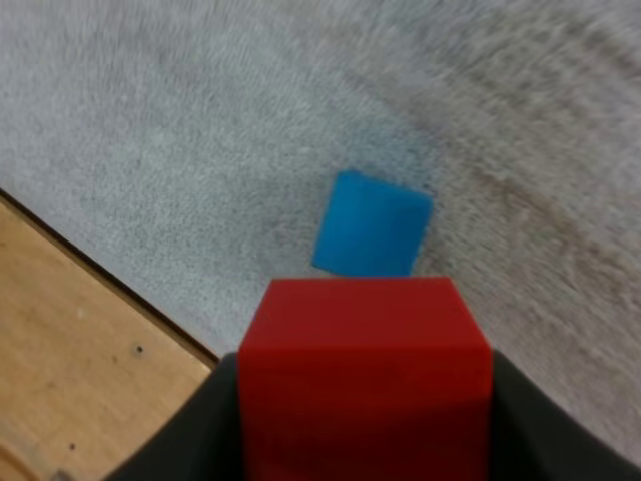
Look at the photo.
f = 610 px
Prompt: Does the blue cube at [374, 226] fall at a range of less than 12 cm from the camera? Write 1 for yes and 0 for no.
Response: 0

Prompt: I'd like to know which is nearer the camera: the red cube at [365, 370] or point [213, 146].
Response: red cube at [365, 370]

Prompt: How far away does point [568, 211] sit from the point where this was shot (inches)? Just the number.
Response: 10.9

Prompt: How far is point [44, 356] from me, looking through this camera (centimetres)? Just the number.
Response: 33.3

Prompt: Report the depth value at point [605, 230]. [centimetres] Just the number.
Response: 27.5

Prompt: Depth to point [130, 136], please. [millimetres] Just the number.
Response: 306

